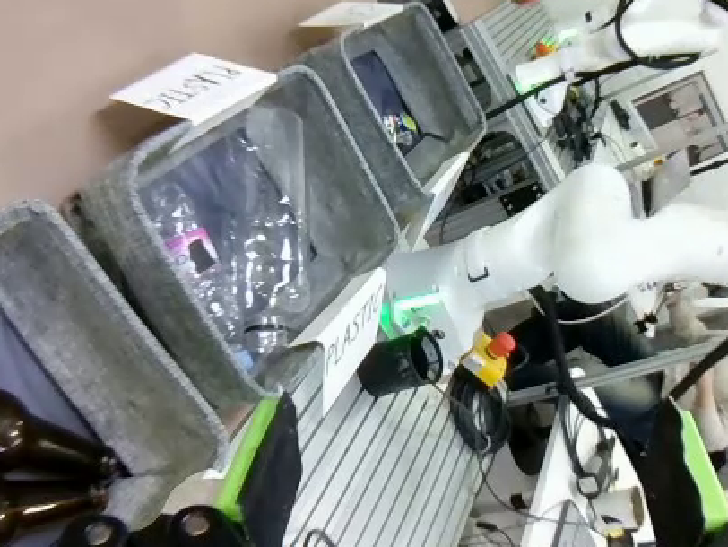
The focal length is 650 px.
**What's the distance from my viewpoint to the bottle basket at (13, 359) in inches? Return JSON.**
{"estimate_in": 16.7}

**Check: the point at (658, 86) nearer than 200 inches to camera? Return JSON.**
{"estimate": true}

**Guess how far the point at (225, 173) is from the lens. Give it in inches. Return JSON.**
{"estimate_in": 25.4}

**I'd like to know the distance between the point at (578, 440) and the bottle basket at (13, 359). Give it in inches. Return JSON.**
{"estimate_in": 41.5}

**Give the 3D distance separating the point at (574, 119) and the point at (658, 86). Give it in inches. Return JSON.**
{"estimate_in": 29.8}

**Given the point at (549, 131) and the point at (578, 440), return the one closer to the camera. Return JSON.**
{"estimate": "point at (578, 440)"}

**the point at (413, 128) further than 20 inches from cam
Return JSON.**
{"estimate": true}

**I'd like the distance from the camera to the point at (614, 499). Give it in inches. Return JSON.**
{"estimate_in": 46.9}

